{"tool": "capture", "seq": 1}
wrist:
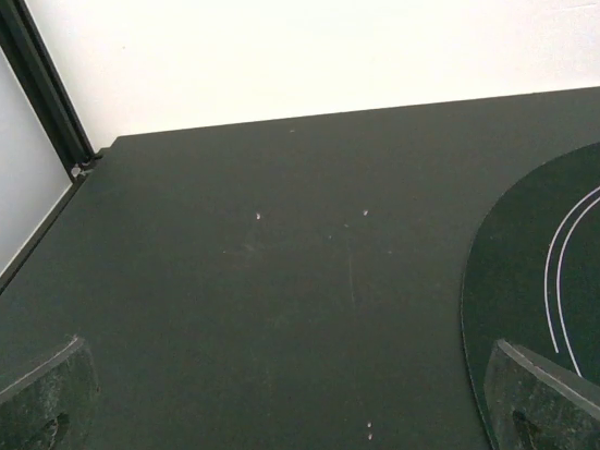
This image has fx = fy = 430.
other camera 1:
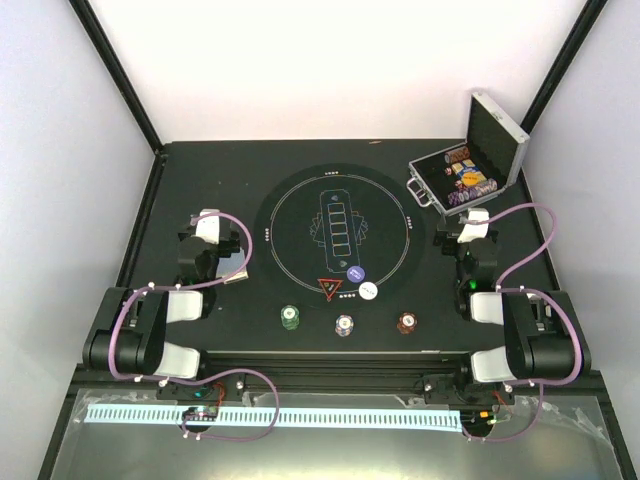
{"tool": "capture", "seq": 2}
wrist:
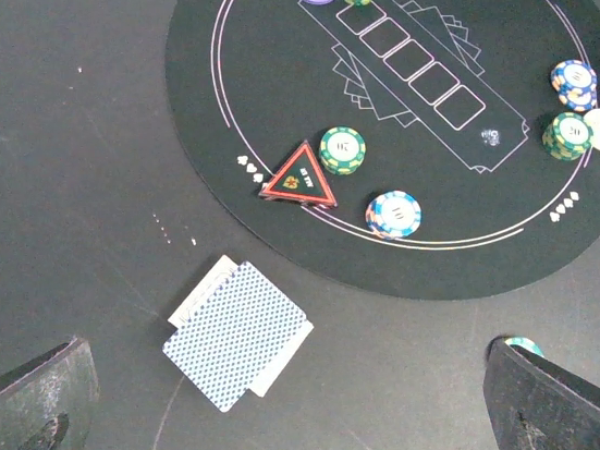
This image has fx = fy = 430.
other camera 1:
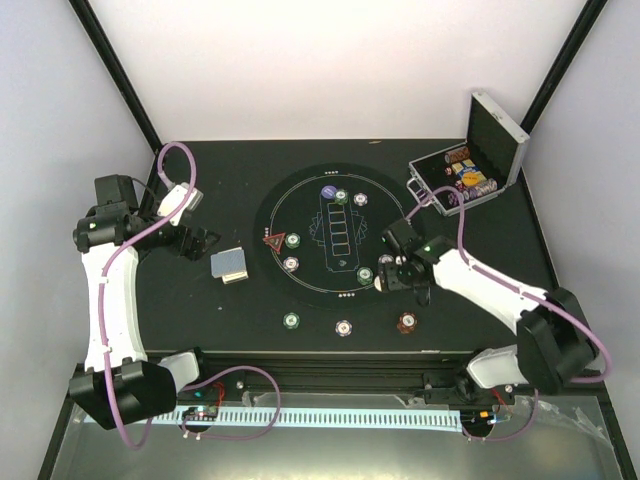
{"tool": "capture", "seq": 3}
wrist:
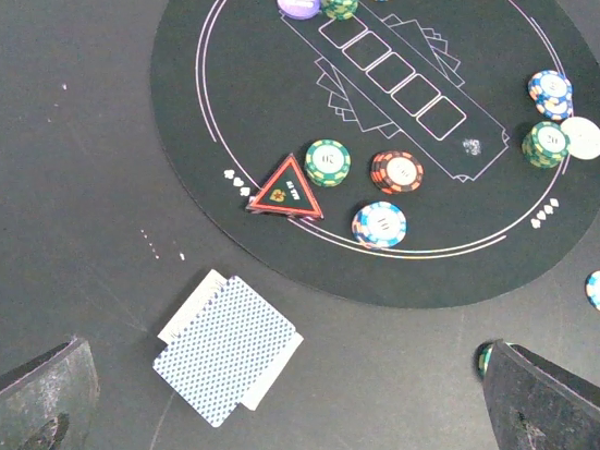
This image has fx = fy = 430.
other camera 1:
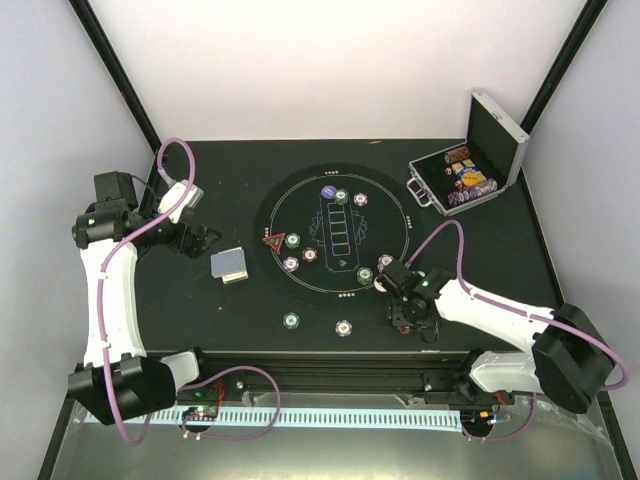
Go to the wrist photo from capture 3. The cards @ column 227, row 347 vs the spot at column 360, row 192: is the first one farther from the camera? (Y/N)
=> N.
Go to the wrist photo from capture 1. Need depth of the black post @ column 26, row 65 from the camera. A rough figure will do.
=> The black post @ column 26, row 65 is at a depth of 437 mm.
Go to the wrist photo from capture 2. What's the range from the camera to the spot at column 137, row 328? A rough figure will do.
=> From the look of it, the spot at column 137, row 328 is 329 mm from the camera.
